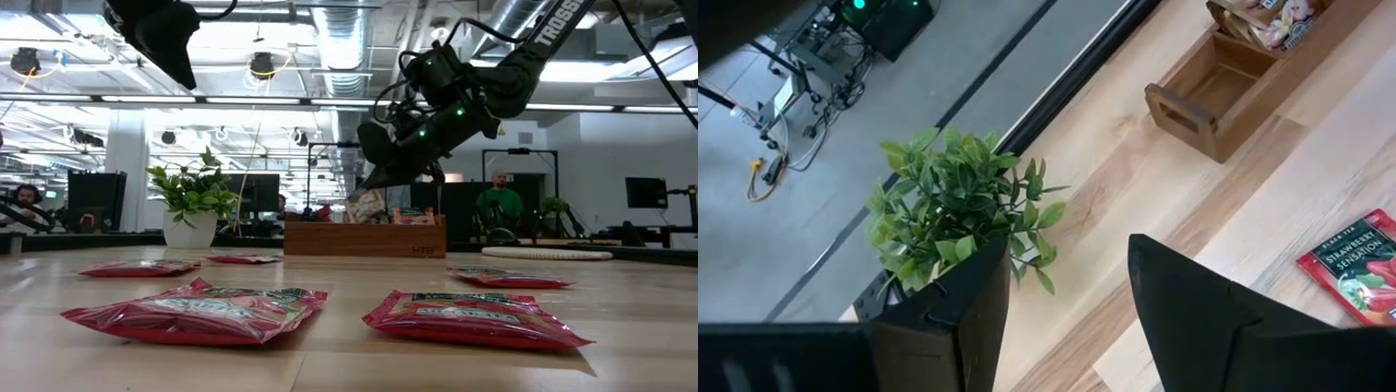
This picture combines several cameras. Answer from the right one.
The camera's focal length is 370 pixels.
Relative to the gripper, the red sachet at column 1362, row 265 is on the right.
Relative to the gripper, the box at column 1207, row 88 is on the right.
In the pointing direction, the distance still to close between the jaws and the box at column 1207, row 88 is 0.271m.
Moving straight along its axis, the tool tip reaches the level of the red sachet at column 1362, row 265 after 0.121m.
